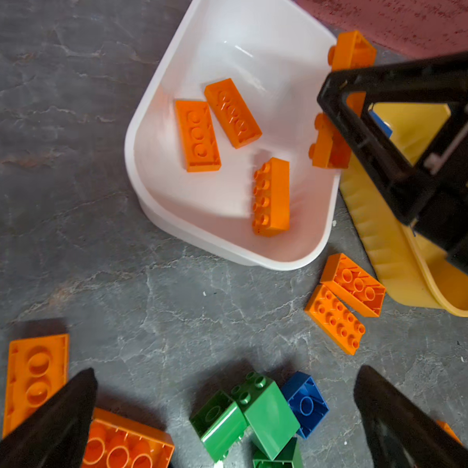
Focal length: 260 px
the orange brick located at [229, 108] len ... 6.6 cm.
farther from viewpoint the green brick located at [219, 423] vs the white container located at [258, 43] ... The white container.
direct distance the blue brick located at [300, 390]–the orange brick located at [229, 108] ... 25.2 cm.
